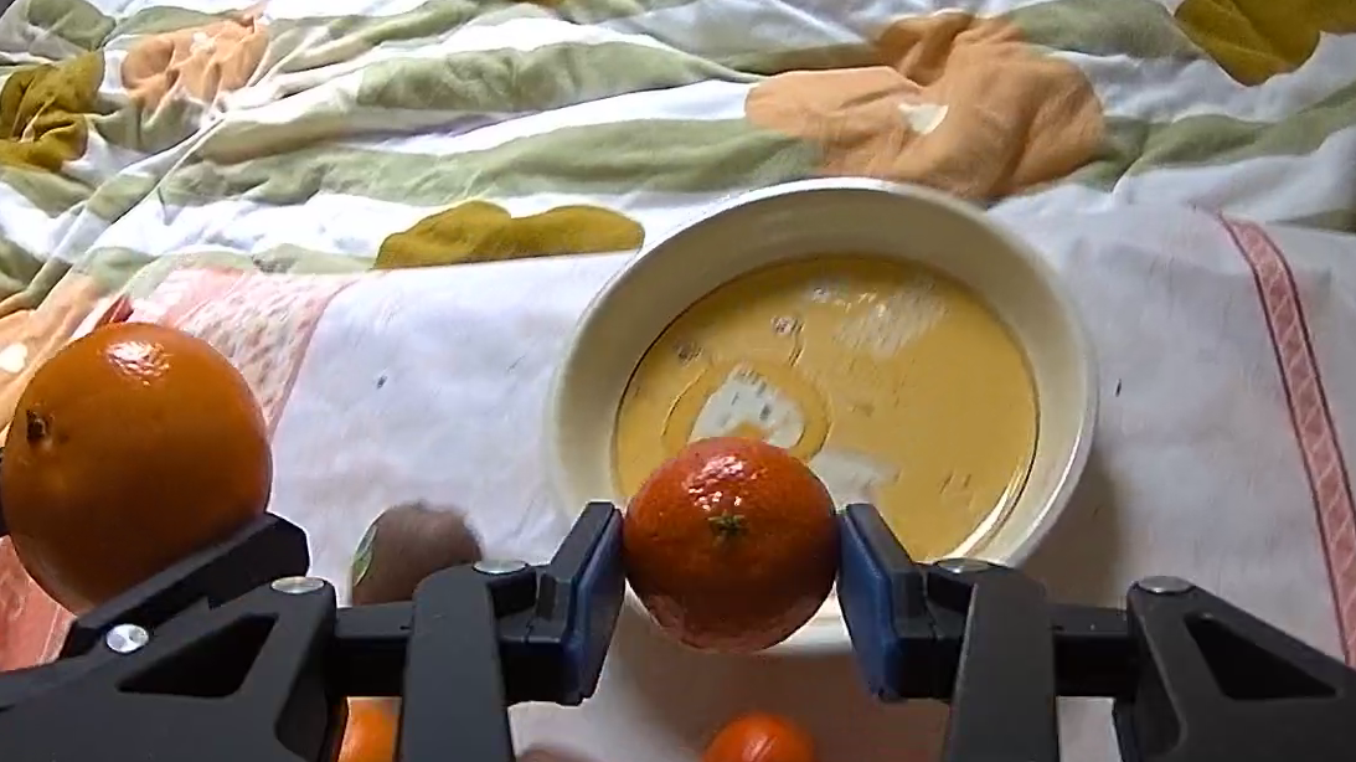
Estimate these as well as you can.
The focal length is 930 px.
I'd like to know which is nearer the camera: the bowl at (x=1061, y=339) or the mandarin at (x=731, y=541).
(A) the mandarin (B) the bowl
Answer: (A) the mandarin
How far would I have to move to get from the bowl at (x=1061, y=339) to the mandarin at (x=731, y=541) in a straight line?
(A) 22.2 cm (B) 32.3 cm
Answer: (A) 22.2 cm
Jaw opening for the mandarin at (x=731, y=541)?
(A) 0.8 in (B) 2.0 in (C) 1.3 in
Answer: (C) 1.3 in
